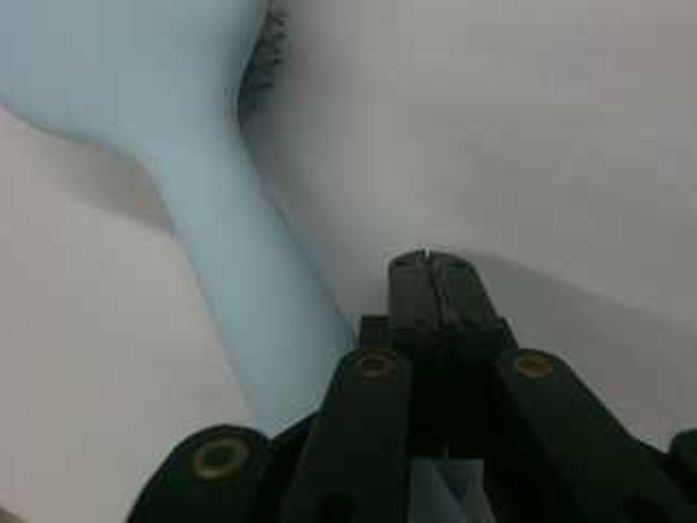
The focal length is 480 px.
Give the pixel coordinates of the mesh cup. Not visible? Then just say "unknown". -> unknown
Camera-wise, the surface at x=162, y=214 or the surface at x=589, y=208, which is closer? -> surface at x=589, y=208
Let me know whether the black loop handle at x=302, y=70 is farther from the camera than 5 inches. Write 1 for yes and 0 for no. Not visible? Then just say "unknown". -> unknown
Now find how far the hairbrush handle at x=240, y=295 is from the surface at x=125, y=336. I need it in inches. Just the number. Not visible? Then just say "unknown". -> 2.2
